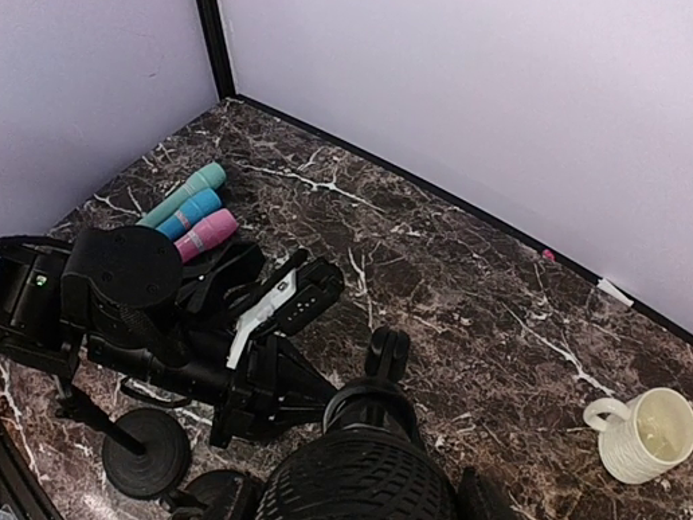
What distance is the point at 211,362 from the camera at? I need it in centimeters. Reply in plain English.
The camera sees the point at 211,362 at a depth of 31.0 cm.
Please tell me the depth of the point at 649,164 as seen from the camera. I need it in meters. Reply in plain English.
Along the camera's viewing axis, the point at 649,164 is 0.464 m out.
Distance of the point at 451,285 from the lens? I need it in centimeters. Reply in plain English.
Relative to the camera, the point at 451,285 sits at a depth of 61.6 cm.
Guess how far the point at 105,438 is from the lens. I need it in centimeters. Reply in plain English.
The z-distance from the camera to the point at 105,438 is 47.9 cm.
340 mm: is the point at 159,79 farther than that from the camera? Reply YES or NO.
YES.
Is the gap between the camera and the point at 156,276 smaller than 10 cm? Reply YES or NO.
NO.
